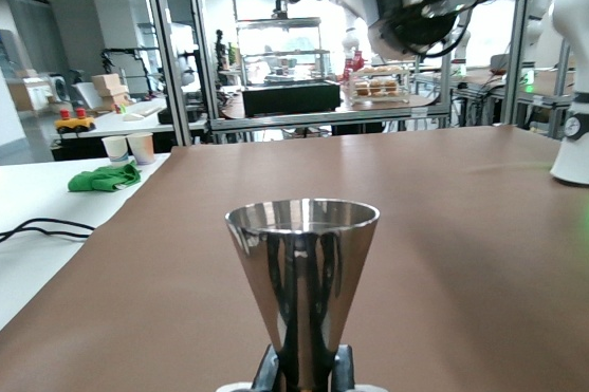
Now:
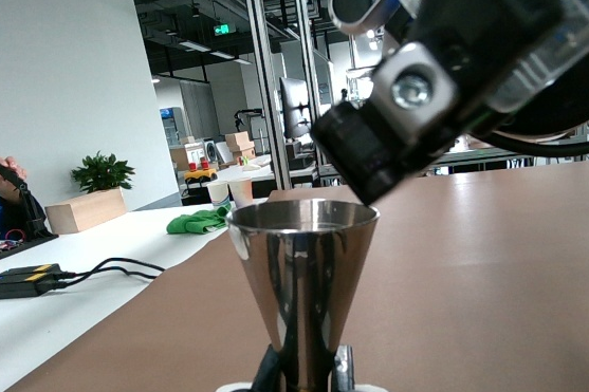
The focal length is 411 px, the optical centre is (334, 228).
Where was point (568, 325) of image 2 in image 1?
[441, 257]
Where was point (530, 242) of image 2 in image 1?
[412, 198]
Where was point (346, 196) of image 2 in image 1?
[250, 156]
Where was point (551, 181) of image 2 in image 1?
[422, 145]
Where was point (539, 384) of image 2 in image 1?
[427, 293]
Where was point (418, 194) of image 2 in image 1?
[315, 155]
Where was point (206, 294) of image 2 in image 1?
[152, 249]
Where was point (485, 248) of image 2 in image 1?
[381, 204]
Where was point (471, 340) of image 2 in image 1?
[382, 271]
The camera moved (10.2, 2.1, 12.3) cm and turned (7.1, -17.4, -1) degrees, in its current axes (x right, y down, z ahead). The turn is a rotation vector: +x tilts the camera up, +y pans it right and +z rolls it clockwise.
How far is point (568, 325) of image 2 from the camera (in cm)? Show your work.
Same point in image 1: (441, 257)
Lens distortion: small
Corrected for the turn = (441, 257) rotated by (-7.1, 17.4, 1) degrees = (593, 321)
Disparity in x = 593 - 568 = 25 px
Pixels from centre = 593 - 334 = 259 px
Depth = (focal length * move right - pixels from centre * move ahead) / disparity = (411 * 10.2 - 259 * 12.3) / 25 = (4192.2 - 3185.7) / 25 = 1006.5 / 25 = 40.3 cm
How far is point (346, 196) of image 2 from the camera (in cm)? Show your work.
Same point in image 1: (250, 156)
Lens distortion: small
Corrected for the turn = (250, 156) rotated by (-7.1, 17.4, 1) degrees = (377, 208)
Disparity in x = 377 - 346 = 31 px
Pixels from centre = 377 - 334 = 43 px
Depth = (focal length * move right - pixels from centre * move ahead) / disparity = (411 * 10.2 - 43 * 12.3) / 31 = (4192.2 - 528.9) / 31 = 3663.3 / 31 = 118.2 cm
